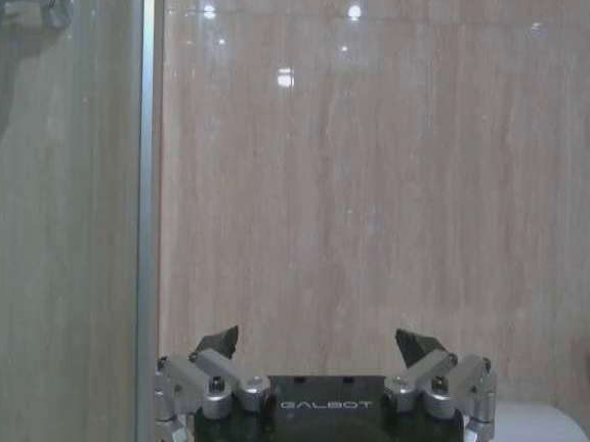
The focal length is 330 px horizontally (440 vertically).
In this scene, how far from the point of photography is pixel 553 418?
21.10 inches

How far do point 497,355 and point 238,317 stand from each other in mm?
551

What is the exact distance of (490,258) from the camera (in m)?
0.708

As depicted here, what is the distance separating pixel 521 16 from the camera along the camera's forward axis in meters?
0.755

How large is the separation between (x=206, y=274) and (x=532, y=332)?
703 mm

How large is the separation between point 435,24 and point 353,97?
0.230 m

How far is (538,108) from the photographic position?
0.733 metres

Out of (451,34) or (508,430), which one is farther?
(451,34)

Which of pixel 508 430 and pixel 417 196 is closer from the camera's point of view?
pixel 508 430

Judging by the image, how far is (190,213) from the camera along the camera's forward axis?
2.412ft

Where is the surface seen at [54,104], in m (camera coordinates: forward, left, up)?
(0.721, 0.501, 0.181)

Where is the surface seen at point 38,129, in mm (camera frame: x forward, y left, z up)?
(721, 535, 143)

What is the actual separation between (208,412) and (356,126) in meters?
0.663

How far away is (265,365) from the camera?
704 mm

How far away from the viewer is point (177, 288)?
2.375 feet

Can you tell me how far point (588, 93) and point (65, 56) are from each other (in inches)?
44.80

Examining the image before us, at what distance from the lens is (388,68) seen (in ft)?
2.457

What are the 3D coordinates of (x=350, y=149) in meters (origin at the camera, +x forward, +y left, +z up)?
(0.734, -0.121, 0.115)

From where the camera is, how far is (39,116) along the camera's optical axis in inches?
28.39

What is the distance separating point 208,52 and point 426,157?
0.513 meters
